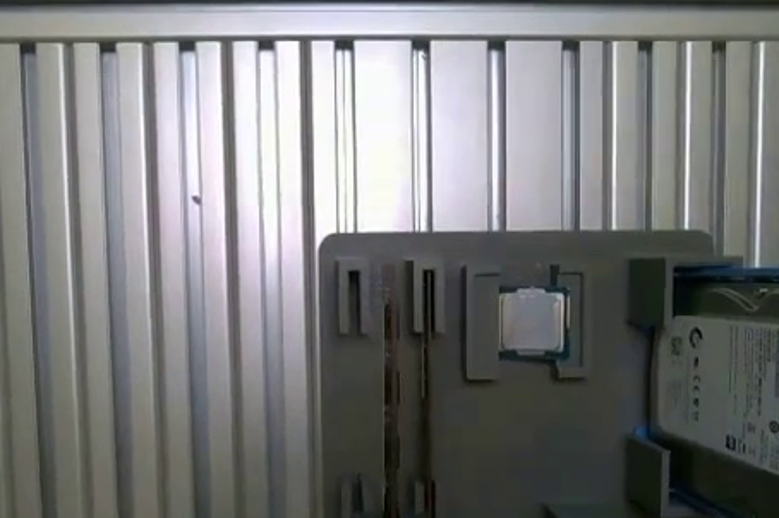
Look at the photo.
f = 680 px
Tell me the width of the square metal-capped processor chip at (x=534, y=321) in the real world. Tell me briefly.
roughly 32 mm

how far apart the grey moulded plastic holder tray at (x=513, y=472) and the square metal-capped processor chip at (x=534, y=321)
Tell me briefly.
Looks like 80 mm.

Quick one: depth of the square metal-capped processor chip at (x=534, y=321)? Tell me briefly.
338 mm, roughly.

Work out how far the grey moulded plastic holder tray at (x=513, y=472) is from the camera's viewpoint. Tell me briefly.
Maybe 351 mm.

